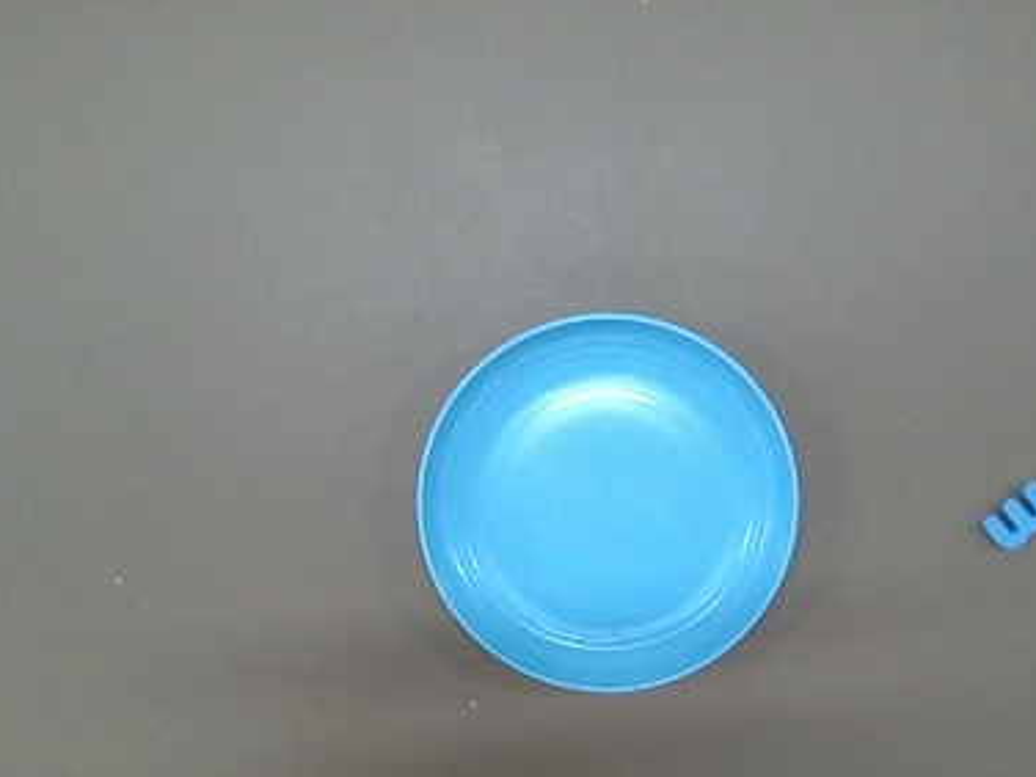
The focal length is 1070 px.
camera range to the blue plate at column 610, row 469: 57 cm
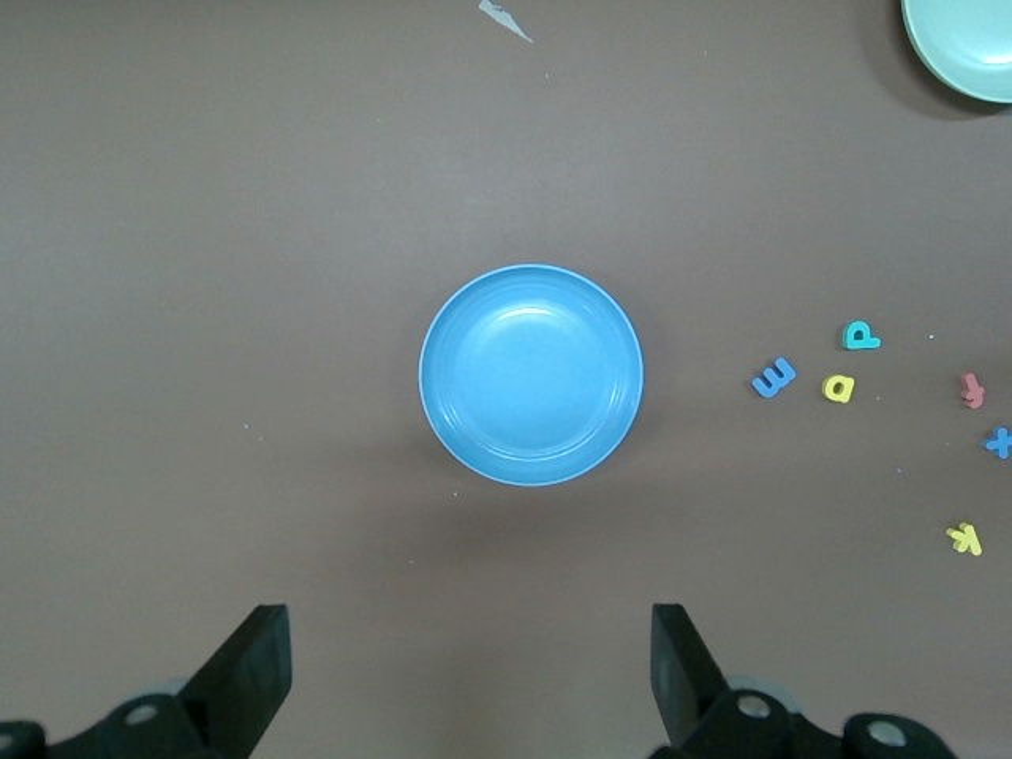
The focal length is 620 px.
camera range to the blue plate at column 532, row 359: 56 cm
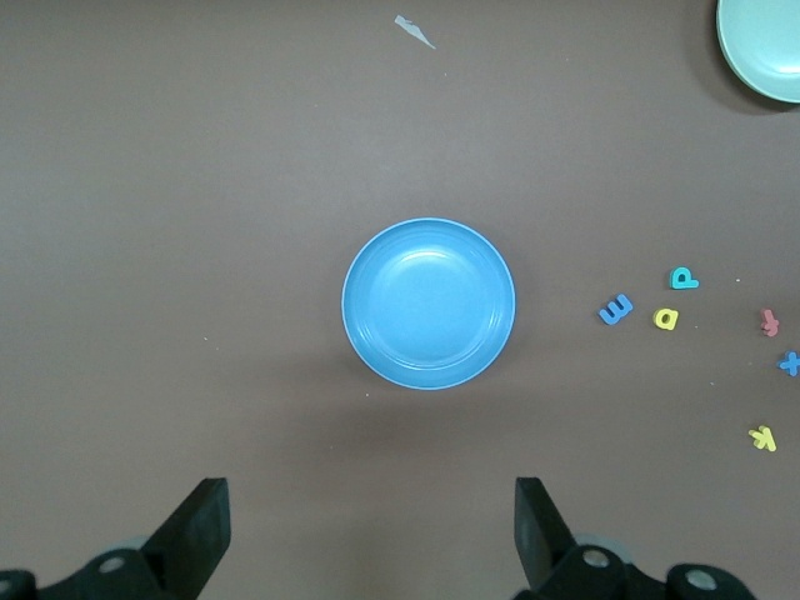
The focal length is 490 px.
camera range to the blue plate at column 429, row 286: 57 cm
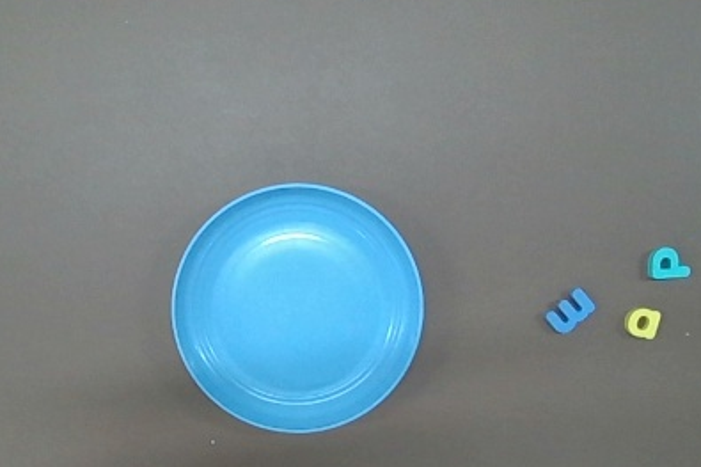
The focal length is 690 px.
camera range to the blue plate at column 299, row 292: 55 cm
